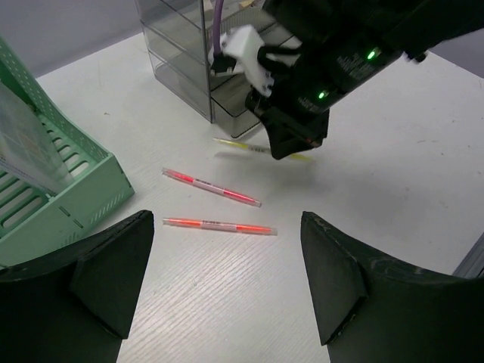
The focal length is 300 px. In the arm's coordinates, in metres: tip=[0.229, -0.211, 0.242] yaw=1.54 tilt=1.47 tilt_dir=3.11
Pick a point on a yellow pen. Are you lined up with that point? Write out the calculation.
Yellow pen: pixel (252, 147)
Spot straight below the gripper: (226, 309)
Offset right in the picture ≈ 0.036 m
Offset up in the picture ≈ 0.238 m
Picture right, in the arm's axes = (cos(yaw), sin(yaw)) = (cos(1.54), sin(1.54)) = (0.031, 1.000)
Picture up, in the arm's axes = (-sin(yaw), cos(yaw)) = (-1.000, 0.031)
Move = offset right * picture right + offset up * picture up = 0.036 * (0.031, 1.000) + 0.238 * (-1.000, 0.031) = (-0.237, 0.043) m
Target = tip + move = (0.229, -0.211) + (-0.237, 0.043) = (-0.008, -0.168) m
Distance to move = sqrt((-0.237)^2 + 0.043^2) = 0.241 m
Lined up (within 0.02 m)? 0.241 >= 0.02, so no
